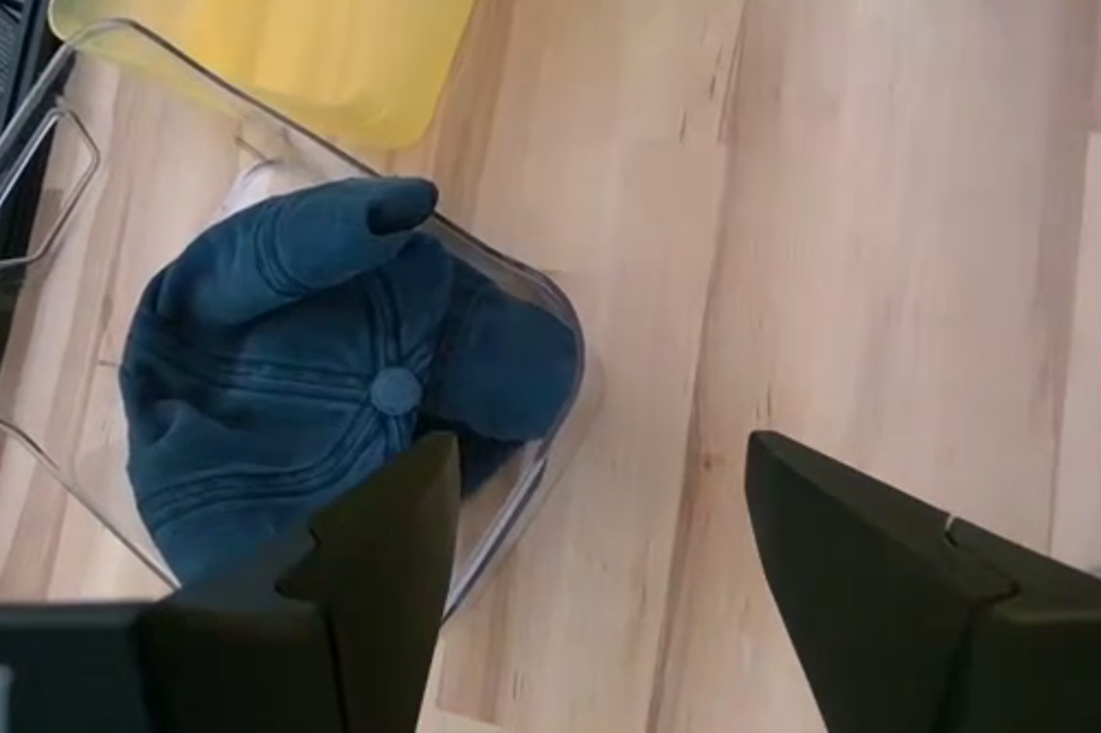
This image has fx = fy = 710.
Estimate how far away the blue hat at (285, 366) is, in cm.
25.4
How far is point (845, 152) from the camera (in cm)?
30.4
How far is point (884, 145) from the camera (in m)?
0.301
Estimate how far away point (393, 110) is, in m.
0.353
